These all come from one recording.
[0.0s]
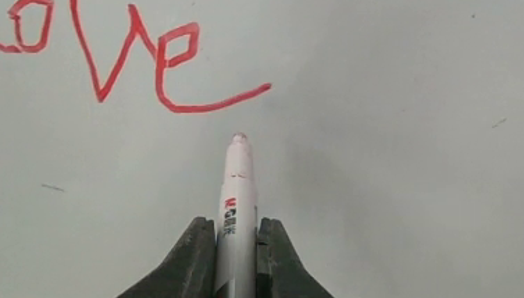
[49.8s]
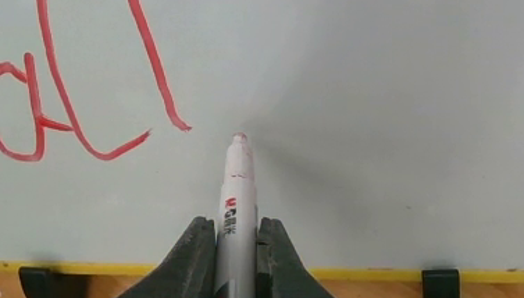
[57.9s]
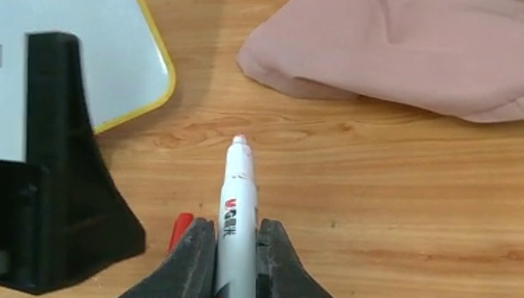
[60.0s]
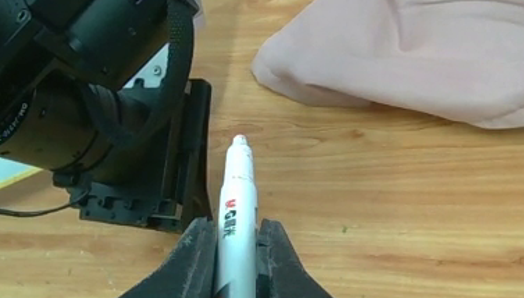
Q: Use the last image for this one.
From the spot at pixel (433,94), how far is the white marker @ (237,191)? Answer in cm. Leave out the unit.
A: 33.0
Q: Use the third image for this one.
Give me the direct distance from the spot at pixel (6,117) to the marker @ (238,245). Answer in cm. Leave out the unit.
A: 37.8
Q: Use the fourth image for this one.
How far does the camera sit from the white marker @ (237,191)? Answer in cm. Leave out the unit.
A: 15.2
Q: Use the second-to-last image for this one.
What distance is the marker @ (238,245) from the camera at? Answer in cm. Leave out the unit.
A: 12.8
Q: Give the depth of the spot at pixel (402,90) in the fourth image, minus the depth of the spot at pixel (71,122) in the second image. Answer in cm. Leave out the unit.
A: 25.7
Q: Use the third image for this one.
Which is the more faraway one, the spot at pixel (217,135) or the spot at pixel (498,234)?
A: spot at pixel (217,135)
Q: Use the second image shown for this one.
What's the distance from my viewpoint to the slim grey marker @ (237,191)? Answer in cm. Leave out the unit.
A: 15.4
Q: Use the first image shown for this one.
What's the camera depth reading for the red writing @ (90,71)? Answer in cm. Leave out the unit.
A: 22.7
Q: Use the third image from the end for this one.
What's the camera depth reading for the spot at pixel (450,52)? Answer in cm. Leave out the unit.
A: 16.8
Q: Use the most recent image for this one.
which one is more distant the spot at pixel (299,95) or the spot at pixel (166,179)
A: spot at pixel (299,95)
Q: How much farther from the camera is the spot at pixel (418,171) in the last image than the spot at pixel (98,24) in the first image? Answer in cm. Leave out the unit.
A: 23.7
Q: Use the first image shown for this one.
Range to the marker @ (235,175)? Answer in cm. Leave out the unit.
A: 16.2
